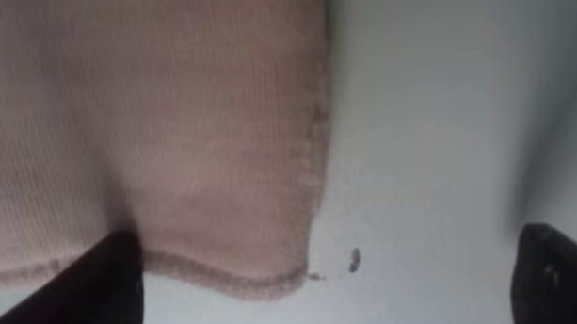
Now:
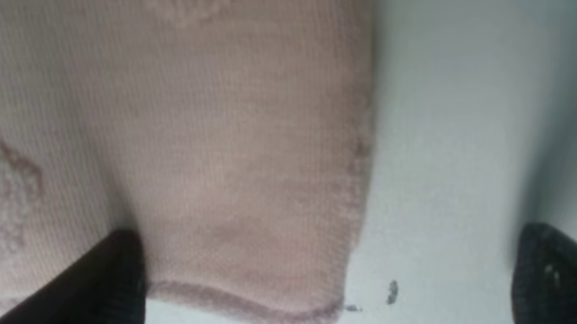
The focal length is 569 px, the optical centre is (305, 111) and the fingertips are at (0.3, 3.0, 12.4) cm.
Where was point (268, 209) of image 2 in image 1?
[228, 178]
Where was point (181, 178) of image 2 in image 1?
[136, 149]
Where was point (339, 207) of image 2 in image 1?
[299, 174]
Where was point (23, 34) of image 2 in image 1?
out of view
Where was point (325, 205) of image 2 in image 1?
[284, 173]
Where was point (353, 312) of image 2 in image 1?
[316, 280]
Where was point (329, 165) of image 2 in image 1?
[287, 132]
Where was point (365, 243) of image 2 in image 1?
[327, 211]
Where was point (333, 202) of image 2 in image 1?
[293, 169]
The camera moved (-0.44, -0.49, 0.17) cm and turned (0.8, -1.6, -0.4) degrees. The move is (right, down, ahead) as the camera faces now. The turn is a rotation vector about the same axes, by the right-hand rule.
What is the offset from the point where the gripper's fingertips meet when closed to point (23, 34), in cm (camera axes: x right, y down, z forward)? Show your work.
Same point in image 1: out of view, so can't triangulate
Depth by eye ≈ 10.5 cm
Right of the camera = (x − centre x) × depth / focal length = (23 − 305) × 10.5 / 569 = -5.2 cm
Down from the camera = (y − centre y) × depth / focal length = (34 − 111) × 10.5 / 569 = -1.4 cm
Offset = (right, down, depth) − fingertips = (-5.2, -1.4, 10.5) − (0.3, 3.0, 12.4) = (-5.5, -4.4, -1.9) cm
Is that point where the fingertips would close? no
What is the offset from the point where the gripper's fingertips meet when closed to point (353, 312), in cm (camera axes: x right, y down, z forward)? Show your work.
Same point in image 1: (316, 280)
Lens distortion: small
Corrected for the turn = (316, 280) rotated by (-0.8, 1.6, 0.4) degrees = (331, 289)
Shift in y = 289 − 312 = -23 px
Pixels from centre = 289 − 111 = 178 px
Depth = (focal length × move down − pixels from centre × move ahead) / shift = (569 × (-0.49) − 178 × 0.17) / (-23) = (-278.81 − 30.26) / (-23) = -309.07 / (-23) = 13.4 cm
Right of the camera = (x − centre x) × depth / focal length = (353 − 305) × 13.4 / 569 = 1.1 cm
Down from the camera = (y − centre y) × depth / focal length = (312 − 111) × 13.4 / 569 = 4.7 cm
Offset = (right, down, depth) − fingertips = (1.1, 4.7, 13.4) − (0.3, 3.0, 12.4) = (0.8, 1.7, 1.0) cm
Is that point where the fingertips would close? no
